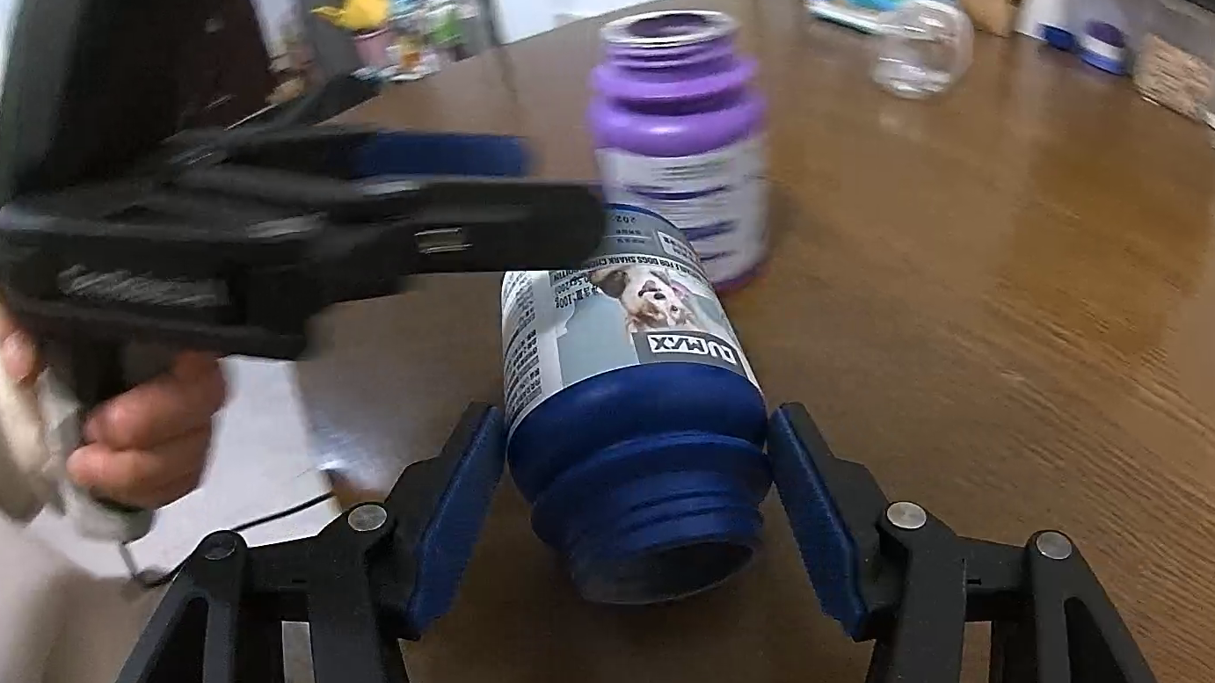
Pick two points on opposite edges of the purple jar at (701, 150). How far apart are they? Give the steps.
Physical size ≈ 5.8 cm
Edges: (597, 151), (764, 150)
Size in pixels = sqrt((764 - 597)^2 + (151 - 150)^2) = 167 px
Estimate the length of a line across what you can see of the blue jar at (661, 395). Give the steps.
Physical size ≈ 5.4 cm
Edges: (508, 462), (745, 360)
Size in pixels = sqrt((745 - 508)^2 + (462 - 360)^2) = 258 px
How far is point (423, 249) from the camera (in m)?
0.091
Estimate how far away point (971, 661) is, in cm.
9.1
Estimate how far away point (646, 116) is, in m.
0.168
